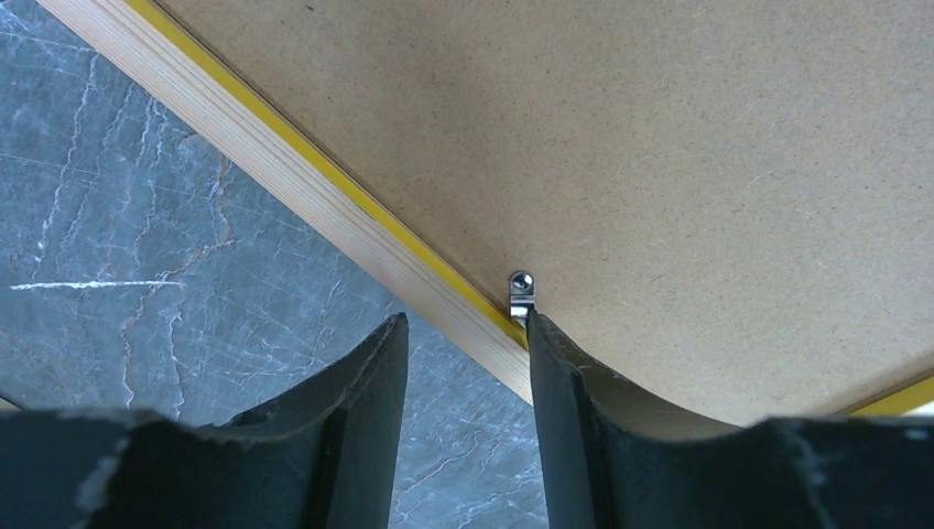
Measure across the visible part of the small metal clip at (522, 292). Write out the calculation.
Physical span ≈ 1.9 cm
Edges: (522, 271), (522, 326)
Span in the image = 326 - 271 = 55 px
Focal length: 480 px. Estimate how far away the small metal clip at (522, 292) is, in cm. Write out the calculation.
Distance = focal length · physical span / span in the image = 480 · 1.9 / 55 = 16.6 cm
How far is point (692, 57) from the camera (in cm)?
12.4
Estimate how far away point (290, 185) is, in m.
0.140
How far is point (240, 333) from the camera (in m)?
0.183
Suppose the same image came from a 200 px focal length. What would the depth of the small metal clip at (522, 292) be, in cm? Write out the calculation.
Distance = focal length · physical span / span in the image = 200 · 1.9 / 55 = 6.9 cm
